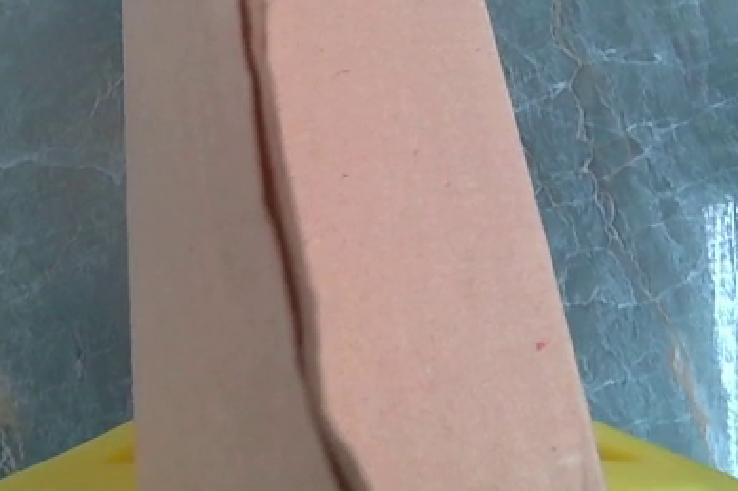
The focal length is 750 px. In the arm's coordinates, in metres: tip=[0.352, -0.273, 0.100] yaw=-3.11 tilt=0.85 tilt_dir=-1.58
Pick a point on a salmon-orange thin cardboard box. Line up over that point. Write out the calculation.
Salmon-orange thin cardboard box: pixel (385, 198)
Where the gripper would land: (367, 457)
Offset right in the image ≈ 0.001 m
Offset up in the image ≈ 0.017 m
Image right, in the arm's axes = (cos(yaw), sin(yaw)) = (cos(-3.11), sin(-3.11)) = (-1.000, -0.032)
Image up, in the arm's axes = (-sin(yaw), cos(yaw)) = (0.032, -1.000)
Move = offset right * image right + offset up * image up = 0.001 * (-1.000, -0.032) + 0.017 * (0.032, -1.000) = (0.000, -0.017) m
Target = tip + move = (0.352, -0.273) + (0.000, -0.017) = (0.352, -0.290) m
Distance to move = sqrt(0.000^2 + (-0.017)^2) = 0.017 m
Already lined up (within 0.02 m)? 0.017 < 0.02, so yes
